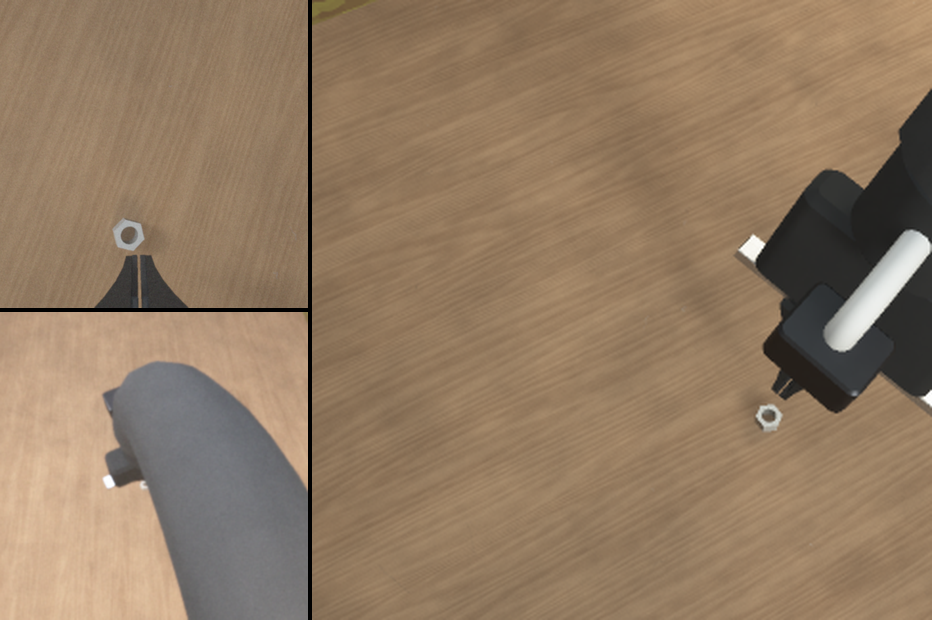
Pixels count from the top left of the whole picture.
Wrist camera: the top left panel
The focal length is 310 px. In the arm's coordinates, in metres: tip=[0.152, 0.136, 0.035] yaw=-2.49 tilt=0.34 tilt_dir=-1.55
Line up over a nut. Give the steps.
Nut: at (131, 242)
Where the gripper would land: (130, 249)
Gap right in the image ≈ 0.002 m
Gap up in the image ≈ 0.002 m
Image right, in the arm's axes = (cos(yaw), sin(yaw)) = (cos(-2.49), sin(-2.49)) = (-0.795, -0.606)
Image up, in the arm's axes = (-sin(yaw), cos(yaw)) = (0.606, -0.795)
Move = gap right × image right + gap up × image up = 0.002 × (-0.795, -0.606) + 0.002 × (0.606, -0.795) = (0.000, -0.003) m
Target = tip + move = (0.152, 0.136) + (0.000, -0.003) = (0.152, 0.133) m
Length of the move = √(0.000² + (-0.003)²) = 0.003 m
Lined up before moving (within 0.02 m)? 0.003 < 0.02, so yes
